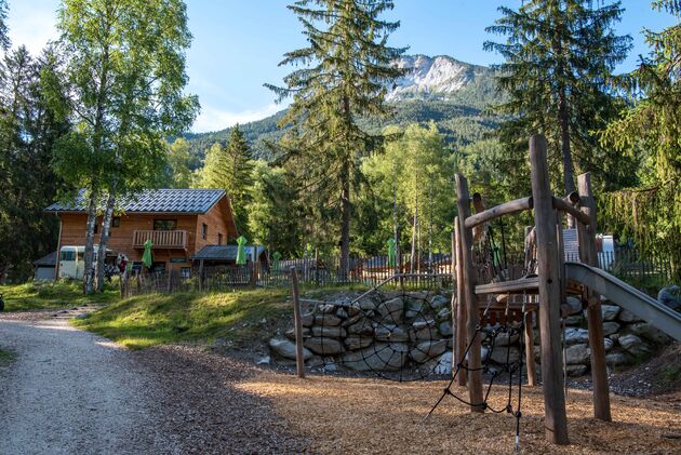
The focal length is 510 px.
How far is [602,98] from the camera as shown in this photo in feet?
63.6

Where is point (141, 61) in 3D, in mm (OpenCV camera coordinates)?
(-9976, -8327, 25609)

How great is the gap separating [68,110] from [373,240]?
28.5m

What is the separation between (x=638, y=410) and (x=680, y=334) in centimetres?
356

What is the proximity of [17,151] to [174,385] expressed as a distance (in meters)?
37.7

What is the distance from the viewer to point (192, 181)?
5609 centimetres

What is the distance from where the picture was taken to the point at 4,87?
23453 millimetres

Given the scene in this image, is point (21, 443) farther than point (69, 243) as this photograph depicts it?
No

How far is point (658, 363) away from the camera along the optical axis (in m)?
11.6

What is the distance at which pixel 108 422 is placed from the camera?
21.7ft

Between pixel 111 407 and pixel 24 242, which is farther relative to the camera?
pixel 24 242

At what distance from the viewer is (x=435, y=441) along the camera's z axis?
5445 mm

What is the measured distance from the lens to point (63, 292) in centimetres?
2683

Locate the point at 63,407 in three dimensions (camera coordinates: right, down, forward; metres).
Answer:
(-3.93, 2.56, 7.27)

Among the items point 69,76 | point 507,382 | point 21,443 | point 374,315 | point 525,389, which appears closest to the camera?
point 21,443

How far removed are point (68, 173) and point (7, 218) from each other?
15.9 m

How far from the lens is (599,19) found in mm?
19672

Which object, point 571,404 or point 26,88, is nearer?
point 571,404

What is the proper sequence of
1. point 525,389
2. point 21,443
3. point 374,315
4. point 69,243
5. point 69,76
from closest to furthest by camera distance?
1. point 21,443
2. point 525,389
3. point 374,315
4. point 69,76
5. point 69,243

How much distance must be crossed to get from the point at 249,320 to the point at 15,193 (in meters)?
32.0

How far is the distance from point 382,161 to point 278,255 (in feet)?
41.9

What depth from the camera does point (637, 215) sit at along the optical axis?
8.33 m

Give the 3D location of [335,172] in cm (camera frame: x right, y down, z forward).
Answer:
(-22, -247, 2295)
